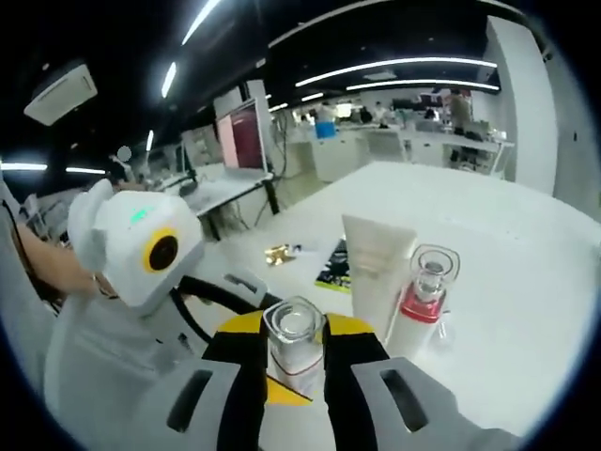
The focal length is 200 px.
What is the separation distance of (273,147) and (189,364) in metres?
3.90

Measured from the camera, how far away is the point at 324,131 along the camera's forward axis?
277.3 cm

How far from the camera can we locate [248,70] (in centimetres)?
36.0

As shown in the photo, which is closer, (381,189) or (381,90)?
(381,189)

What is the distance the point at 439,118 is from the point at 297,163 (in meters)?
3.33

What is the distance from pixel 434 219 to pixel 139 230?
56.9 centimetres

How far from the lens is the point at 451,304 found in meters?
0.23

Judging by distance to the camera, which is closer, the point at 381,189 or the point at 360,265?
the point at 360,265

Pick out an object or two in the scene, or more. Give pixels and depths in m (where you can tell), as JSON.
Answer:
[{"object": "white tube", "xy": [373, 273], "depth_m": 0.150}, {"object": "dark leaflet", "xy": [333, 269], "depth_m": 0.371}, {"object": "red-collared bottle", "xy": [425, 300], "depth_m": 0.120}, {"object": "clear-capped bottle", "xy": [294, 343]}, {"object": "white table", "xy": [526, 283]}, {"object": "small gold wrapper", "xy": [278, 253], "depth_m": 0.457}]

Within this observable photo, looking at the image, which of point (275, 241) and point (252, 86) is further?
point (252, 86)

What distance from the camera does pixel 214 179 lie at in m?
0.74

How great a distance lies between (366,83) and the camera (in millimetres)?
3943

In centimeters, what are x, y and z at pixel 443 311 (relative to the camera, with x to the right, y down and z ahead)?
(19.9, 11.5, 19.9)

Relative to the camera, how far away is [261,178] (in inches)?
22.55

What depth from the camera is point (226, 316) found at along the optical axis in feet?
1.03

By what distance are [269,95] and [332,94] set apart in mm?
1648

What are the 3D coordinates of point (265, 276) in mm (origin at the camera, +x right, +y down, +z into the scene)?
(-65, 102, 395)

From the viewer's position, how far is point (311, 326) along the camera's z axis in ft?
0.32
